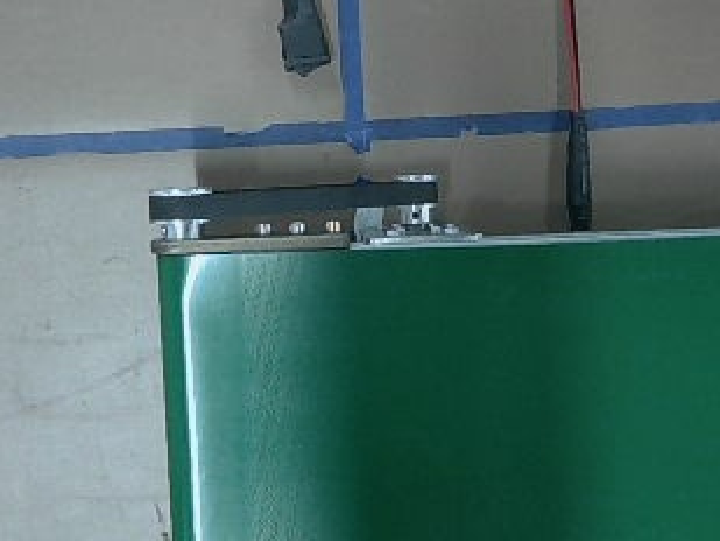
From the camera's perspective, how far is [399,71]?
1.659ft

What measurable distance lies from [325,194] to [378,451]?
110 millimetres

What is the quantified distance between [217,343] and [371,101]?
0.141 m

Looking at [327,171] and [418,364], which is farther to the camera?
[327,171]

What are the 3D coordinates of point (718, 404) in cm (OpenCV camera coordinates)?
(15.1, 5.6, 45.7)

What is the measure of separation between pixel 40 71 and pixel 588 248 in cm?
26.1

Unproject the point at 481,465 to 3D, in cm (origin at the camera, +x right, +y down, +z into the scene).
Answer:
(5.1, 8.2, 45.5)

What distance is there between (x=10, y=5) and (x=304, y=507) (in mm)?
263

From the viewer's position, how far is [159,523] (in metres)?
0.529

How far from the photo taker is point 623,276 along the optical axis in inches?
17.67

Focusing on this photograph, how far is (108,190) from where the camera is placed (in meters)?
0.507

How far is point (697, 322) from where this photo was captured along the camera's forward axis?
452 mm

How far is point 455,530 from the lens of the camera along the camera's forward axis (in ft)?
1.501

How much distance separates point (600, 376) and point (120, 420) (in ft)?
0.748

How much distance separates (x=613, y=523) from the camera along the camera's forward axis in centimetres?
46.0

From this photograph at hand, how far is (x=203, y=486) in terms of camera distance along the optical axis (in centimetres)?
45.1

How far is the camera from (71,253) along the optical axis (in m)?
0.510

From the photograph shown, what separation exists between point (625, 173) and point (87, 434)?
287 mm

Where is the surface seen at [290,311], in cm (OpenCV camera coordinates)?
(-2.9, 1.7, 44.5)

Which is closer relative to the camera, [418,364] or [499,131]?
[418,364]
